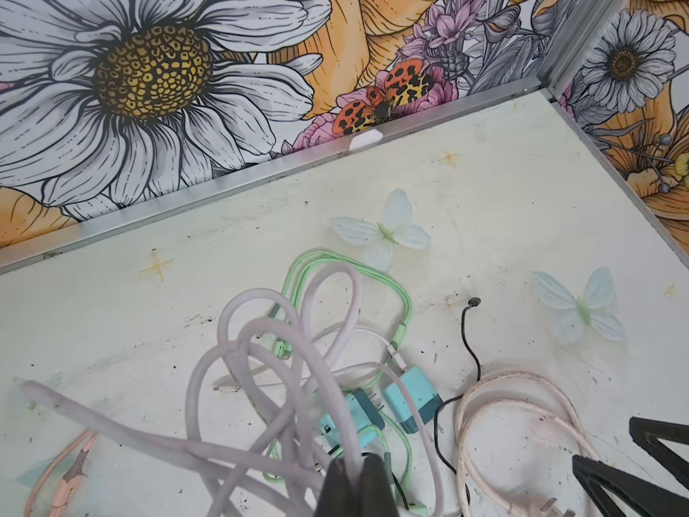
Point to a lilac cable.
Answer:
(102, 418)

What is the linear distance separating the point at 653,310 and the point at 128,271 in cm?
59.2

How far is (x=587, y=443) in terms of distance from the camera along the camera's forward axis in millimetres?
338

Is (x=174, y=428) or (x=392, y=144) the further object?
(x=392, y=144)

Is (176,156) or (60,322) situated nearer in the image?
(60,322)

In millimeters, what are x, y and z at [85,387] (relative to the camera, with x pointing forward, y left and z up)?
(341, 236, -111)

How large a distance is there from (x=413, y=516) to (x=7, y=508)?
33.1 cm

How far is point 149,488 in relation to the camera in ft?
1.021

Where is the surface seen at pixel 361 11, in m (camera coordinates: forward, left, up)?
(0.377, -0.019, 0.232)

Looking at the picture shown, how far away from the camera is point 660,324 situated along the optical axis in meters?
0.411

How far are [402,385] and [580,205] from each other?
0.343 metres

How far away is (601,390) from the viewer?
37.4cm

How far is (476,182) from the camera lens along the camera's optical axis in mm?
478

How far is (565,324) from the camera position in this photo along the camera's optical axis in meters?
0.402

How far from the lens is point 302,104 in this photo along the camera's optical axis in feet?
1.441

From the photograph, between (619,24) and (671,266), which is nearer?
(671,266)

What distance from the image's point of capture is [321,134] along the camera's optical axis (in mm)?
495

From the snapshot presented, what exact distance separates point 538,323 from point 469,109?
1.045 ft
